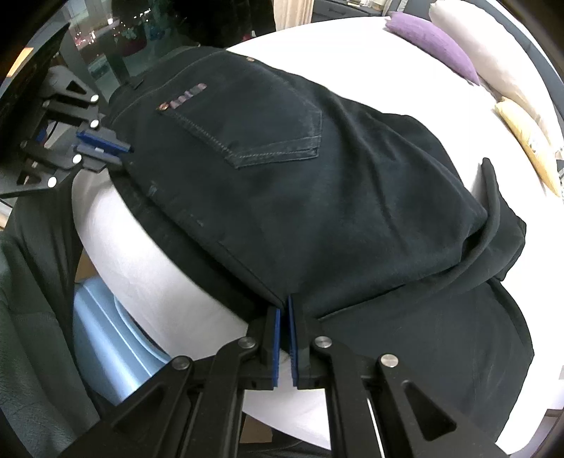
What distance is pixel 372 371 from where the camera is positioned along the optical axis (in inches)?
2.66

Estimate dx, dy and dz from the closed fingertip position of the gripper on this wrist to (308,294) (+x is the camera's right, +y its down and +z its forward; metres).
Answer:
(0.017, -0.004, 0.006)

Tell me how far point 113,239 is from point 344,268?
0.562 feet

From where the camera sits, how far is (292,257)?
142 millimetres

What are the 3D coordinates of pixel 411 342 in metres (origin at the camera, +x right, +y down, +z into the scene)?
(0.106, 0.080, 0.139)

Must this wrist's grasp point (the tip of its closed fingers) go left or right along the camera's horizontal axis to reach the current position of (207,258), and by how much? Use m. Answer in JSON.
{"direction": "left", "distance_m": 0.049}

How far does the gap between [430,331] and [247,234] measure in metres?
0.170

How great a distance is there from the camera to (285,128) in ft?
0.537

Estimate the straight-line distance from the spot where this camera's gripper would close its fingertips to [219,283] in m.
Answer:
0.043

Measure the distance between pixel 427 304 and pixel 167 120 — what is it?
28.6 centimetres

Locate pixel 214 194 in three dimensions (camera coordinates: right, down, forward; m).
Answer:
(-0.047, -0.035, 0.147)

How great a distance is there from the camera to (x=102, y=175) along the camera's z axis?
5.53 inches

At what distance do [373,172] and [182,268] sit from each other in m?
0.163

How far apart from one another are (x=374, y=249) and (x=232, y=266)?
0.098m

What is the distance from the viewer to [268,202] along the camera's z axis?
14.9 cm

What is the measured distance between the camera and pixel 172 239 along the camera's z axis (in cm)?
13.7

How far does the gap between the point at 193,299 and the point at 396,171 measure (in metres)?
0.190

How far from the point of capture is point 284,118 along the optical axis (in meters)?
0.166

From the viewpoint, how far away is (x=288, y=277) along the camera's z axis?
0.137 metres

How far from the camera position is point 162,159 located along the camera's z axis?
0.490 feet

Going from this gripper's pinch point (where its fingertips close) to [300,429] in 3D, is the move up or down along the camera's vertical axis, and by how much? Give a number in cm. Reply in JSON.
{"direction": "down", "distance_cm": 9.7}

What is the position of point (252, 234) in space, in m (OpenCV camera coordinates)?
(-0.018, -0.006, 0.143)
